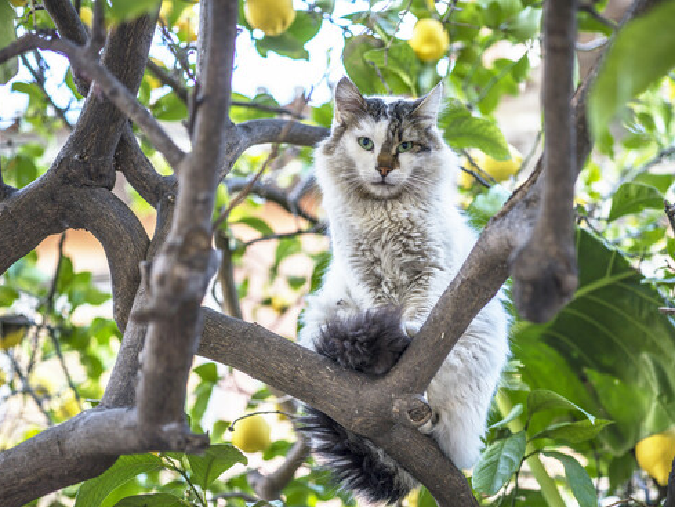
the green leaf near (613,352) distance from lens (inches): 57.6
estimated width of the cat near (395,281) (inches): 8.9
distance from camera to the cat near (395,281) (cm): 133.7
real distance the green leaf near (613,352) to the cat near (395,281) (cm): 32.4
